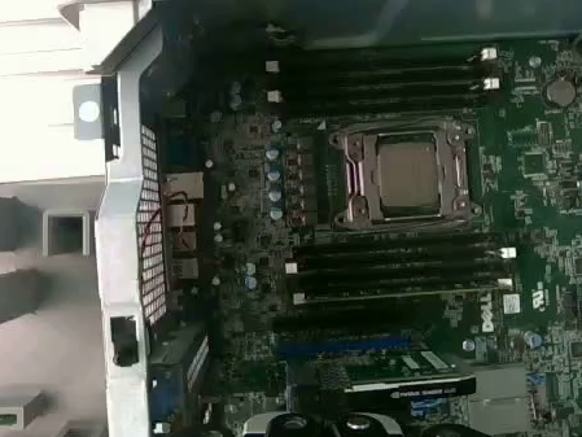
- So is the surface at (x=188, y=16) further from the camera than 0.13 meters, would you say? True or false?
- True.
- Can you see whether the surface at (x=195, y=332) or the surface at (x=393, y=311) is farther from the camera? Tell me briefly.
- The more distant is the surface at (x=393, y=311).
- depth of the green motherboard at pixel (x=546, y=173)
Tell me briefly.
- Approximately 0.364 meters.
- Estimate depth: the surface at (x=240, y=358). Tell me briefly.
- I'd estimate 0.359 meters.
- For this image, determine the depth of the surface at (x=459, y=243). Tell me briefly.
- 0.360 meters, roughly.
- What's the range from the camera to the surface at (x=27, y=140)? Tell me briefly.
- About 0.368 meters from the camera.
